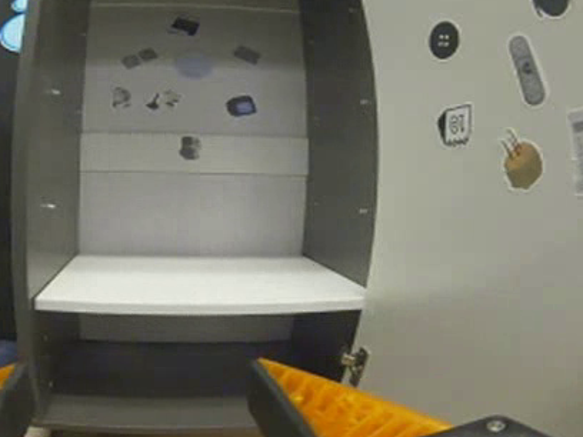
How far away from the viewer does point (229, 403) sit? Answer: 633 mm
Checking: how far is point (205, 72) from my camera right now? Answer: 812 mm
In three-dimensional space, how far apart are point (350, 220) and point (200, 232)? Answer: 316 mm
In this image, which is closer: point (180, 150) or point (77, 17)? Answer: point (77, 17)
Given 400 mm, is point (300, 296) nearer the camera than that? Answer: no
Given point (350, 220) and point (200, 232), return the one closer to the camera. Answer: point (350, 220)
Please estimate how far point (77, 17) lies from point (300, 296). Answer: 579 mm
